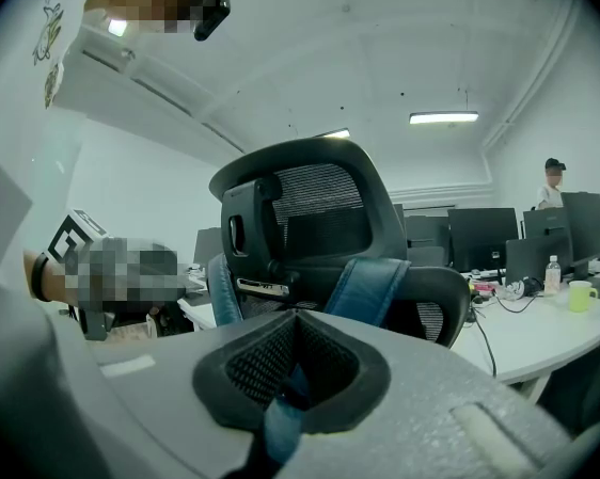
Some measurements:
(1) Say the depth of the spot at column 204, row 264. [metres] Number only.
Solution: 1.23
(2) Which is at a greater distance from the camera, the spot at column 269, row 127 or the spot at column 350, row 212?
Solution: spot at column 269, row 127
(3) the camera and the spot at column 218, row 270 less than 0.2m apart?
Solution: No.
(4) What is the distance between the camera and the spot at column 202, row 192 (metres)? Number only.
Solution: 2.49
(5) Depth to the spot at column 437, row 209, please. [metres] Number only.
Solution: 2.61
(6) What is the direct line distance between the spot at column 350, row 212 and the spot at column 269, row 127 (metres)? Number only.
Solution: 3.30
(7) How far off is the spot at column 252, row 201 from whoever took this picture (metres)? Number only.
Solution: 0.17
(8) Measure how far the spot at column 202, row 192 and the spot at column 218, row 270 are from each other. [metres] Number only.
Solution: 2.85
